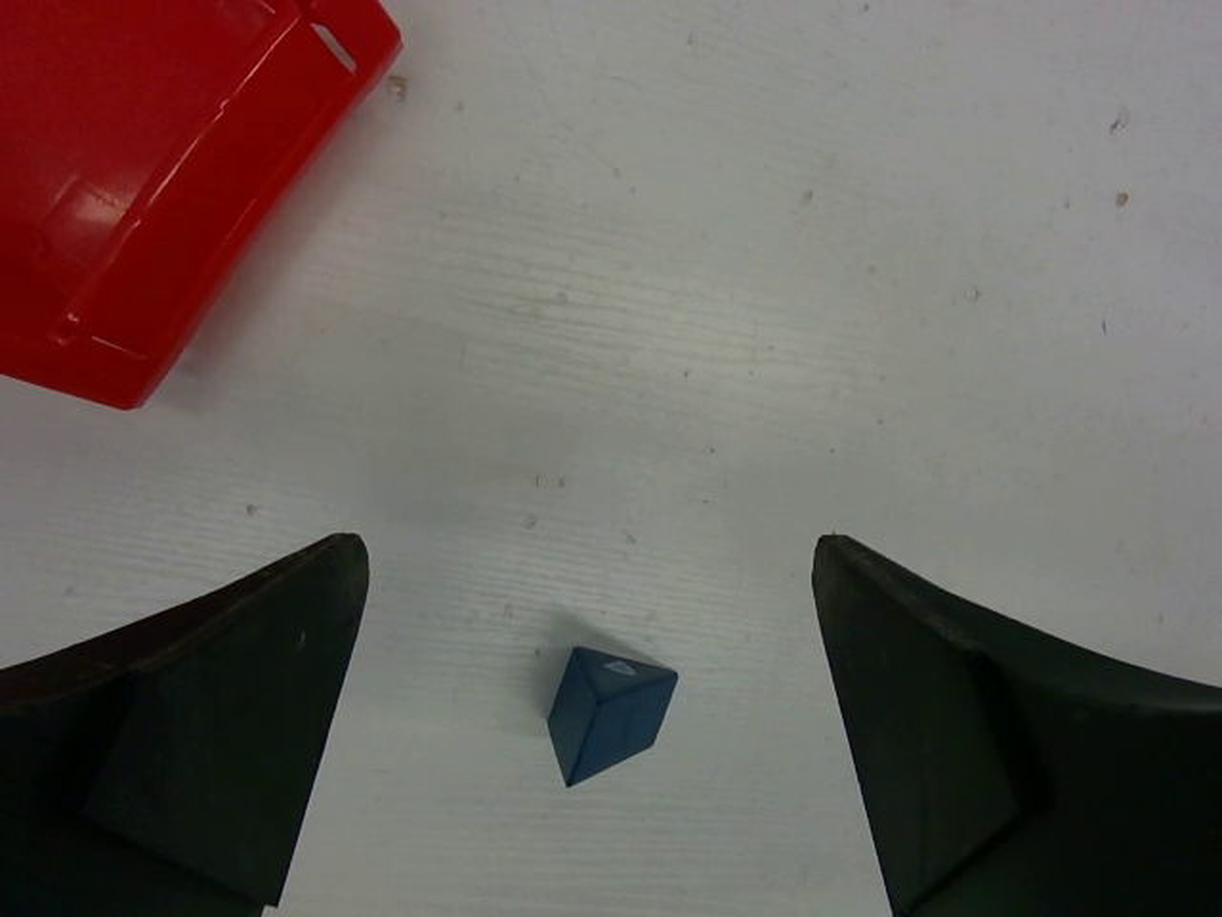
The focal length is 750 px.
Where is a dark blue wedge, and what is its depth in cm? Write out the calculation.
Position in the image: (611, 713)
Endpoints: (585, 780), (625, 658)
Apparent span = sqrt((625 - 585)^2 + (780 - 658)^2) = 128 px
True span: about 4.1 cm
Distance from the camera = focal length * true span / apparent span = 750 * 4.1 / 128 = 24.0 cm
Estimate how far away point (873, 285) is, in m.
0.258
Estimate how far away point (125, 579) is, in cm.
21.7
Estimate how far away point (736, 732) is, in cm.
27.5
